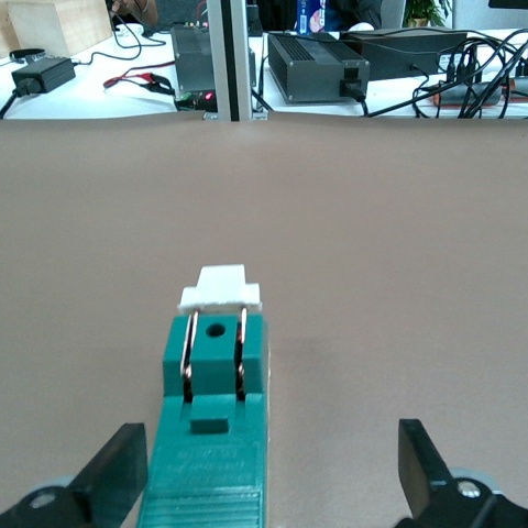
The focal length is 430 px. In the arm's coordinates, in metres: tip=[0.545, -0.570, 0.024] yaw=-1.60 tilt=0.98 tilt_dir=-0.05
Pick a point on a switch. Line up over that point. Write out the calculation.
Switch: pixel (210, 441)
Where the gripper would land: (276, 467)
Gap right in the picture ≈ -0.024 m
Gap up in the picture ≈ -0.007 m (as if seen from straight overhead; perspective puts the point's pixel above the landing spot)
Picture right, in the arm's axes = (cos(yaw), sin(yaw)) = (cos(-1.60), sin(-1.60)) = (-0.029, -1.000)
Picture up, in the arm's axes = (-sin(yaw), cos(yaw)) = (1.000, -0.029)
Move = gap right × picture right + gap up × picture up = -0.024 × (-0.029, -1.000) + (-0.007) × (1.000, -0.029) = (-0.006, 0.024) m
New position = tip + move = (0.545, -0.570) + (-0.006, 0.024) = (0.539, -0.546) m
Distance to move = √((-0.006)² + 0.024²) = 0.025 m
Already lined up (within 0.02 m)? 0.025 ≥ 0.02, so no
